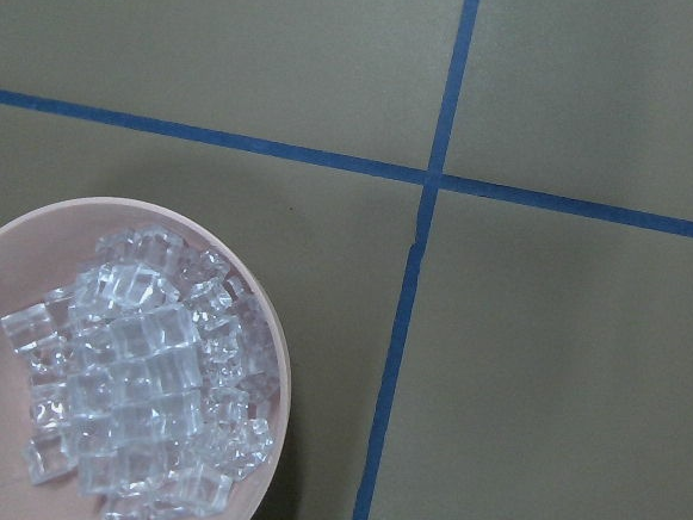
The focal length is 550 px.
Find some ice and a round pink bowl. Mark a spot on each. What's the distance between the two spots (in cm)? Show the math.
Ice: pixel (45, 458), depth ≈ 32.8 cm
Round pink bowl: pixel (43, 246), depth ≈ 31.1 cm
Difference in the image plane ≈ 12.7 cm
Depth difference = 32.8 - 31.1 = 1.7 cm
Straight-line distance = sqrt(difference in the image plane^2 + depth difference^2) = sqrt(12.7^2 + 1.7^2) = 12.8 cm
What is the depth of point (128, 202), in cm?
28.1
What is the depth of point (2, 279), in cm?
31.1
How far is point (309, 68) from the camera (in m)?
0.381
